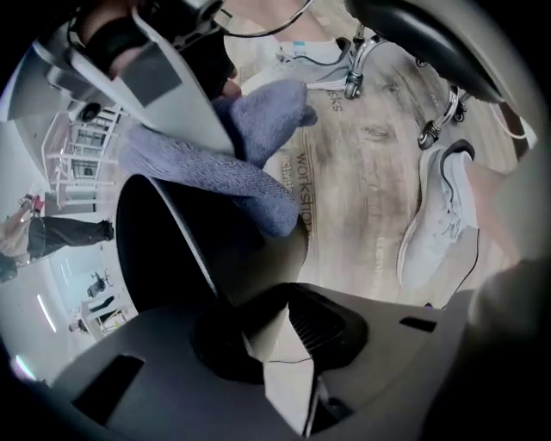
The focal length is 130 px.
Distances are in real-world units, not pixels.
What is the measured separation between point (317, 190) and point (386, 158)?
169mm

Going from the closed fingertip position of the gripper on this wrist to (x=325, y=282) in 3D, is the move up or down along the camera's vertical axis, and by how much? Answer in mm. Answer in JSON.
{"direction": "down", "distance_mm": 90}

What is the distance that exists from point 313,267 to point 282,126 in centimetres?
27.6

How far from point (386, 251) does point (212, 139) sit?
33.6 cm

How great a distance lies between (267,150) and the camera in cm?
8.6

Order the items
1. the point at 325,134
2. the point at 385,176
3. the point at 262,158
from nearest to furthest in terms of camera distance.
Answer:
the point at 262,158
the point at 385,176
the point at 325,134

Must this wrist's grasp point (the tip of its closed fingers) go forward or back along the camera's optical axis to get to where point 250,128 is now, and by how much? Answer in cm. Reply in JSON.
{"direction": "back", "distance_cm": 3.5}

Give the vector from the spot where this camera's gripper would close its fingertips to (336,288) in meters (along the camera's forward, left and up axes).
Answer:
(0.156, -0.129, -0.104)

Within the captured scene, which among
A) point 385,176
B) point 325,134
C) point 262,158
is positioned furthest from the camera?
point 325,134

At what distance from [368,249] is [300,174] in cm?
21.7

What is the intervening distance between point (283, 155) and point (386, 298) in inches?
16.45

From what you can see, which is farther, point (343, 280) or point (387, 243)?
point (343, 280)

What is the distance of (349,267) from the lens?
9.99 inches

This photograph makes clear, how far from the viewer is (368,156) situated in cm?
22.4

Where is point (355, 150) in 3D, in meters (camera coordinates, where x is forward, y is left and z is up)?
(0.232, -0.166, 0.148)

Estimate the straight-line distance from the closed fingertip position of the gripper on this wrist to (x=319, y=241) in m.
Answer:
0.18

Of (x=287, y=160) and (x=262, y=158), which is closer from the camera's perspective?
(x=262, y=158)

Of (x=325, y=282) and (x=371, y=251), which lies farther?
(x=325, y=282)

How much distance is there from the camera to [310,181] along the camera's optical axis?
26.7cm

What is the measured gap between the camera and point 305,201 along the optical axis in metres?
0.27

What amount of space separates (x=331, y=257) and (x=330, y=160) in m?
0.21

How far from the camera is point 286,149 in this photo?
10.91 inches

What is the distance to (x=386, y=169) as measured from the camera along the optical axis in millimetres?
215

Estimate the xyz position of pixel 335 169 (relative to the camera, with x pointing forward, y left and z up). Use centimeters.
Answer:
(24.9, -12.2, 10.7)

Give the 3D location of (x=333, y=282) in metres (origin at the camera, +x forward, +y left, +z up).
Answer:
(0.266, -0.129, -0.142)

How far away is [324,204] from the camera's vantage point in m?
0.26

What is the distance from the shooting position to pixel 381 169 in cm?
21.8
